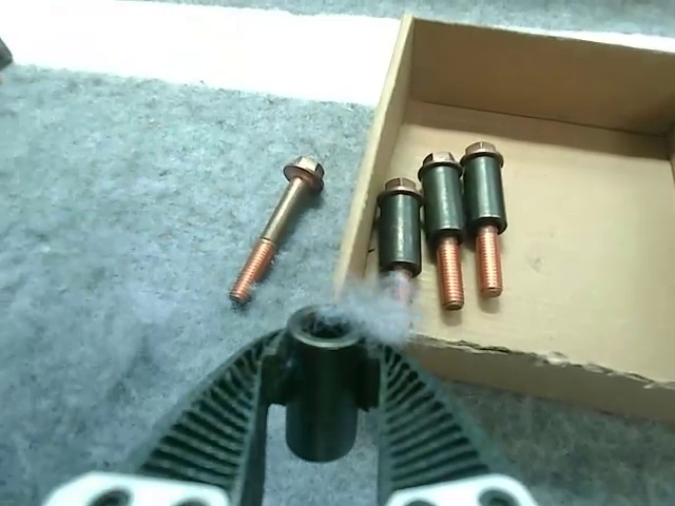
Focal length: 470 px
What's farther from the viewpoint: the copper bolt at pixel (x=303, y=173) or the small dark cylinder at pixel (x=322, y=410)? -> the copper bolt
is the small dark cylinder at pixel (x=322, y=410) over 3cm wide -> no
Need to know how long the small dark cylinder at pixel (x=322, y=410) is before moving on. Measure in centimeters. Roughly is fine. -> ~4cm
